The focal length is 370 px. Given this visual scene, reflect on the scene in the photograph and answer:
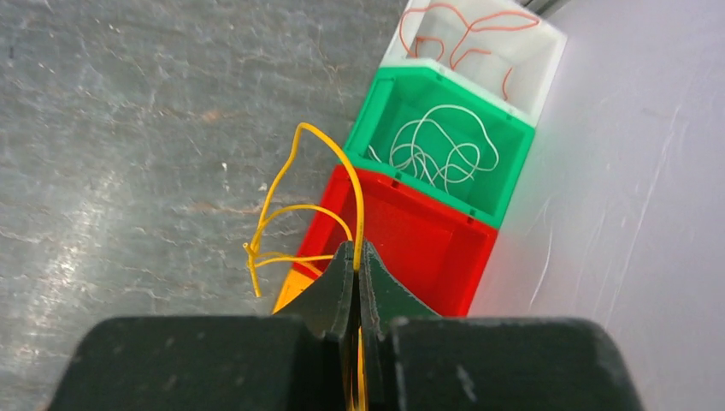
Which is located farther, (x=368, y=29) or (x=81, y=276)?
(x=368, y=29)

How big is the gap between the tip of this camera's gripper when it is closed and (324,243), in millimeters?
236

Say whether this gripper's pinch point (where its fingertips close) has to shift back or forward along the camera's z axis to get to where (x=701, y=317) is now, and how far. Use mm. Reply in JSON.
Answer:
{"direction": "forward", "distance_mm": 36}

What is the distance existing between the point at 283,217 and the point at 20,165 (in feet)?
0.86

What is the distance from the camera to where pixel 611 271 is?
24.3 centimetres

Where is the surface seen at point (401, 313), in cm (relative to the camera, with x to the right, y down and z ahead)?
(0.9, 2.3, 7.9)

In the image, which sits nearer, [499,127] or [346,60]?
[499,127]

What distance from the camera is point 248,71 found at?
1.367 ft

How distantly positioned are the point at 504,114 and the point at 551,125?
0.156 feet

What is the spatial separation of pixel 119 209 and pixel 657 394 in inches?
18.05

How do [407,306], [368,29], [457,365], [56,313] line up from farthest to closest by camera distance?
[368,29] > [56,313] > [407,306] > [457,365]

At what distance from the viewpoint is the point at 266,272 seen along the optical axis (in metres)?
0.41

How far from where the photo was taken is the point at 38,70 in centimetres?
37.1

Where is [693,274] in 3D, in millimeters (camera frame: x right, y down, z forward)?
(179, 37, 197)

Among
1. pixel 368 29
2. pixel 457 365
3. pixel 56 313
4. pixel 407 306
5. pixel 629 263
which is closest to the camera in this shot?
pixel 457 365

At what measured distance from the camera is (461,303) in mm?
380

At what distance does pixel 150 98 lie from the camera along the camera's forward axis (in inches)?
15.48

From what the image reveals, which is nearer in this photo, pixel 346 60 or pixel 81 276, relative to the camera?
pixel 81 276

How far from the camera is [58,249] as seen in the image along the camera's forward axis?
0.37 meters

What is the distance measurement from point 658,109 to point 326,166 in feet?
1.00

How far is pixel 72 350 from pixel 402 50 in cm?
46.6

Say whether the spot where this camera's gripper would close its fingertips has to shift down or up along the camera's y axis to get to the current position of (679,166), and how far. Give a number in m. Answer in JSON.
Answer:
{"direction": "up", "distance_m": 0.042}

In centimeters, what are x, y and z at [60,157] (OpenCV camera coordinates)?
(-30.6, -5.0, 37.2)

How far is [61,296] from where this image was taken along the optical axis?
1.205 ft

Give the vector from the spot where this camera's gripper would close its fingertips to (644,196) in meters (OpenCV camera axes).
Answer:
(0.191, -0.024, 0.095)

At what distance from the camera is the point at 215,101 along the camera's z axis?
408 mm
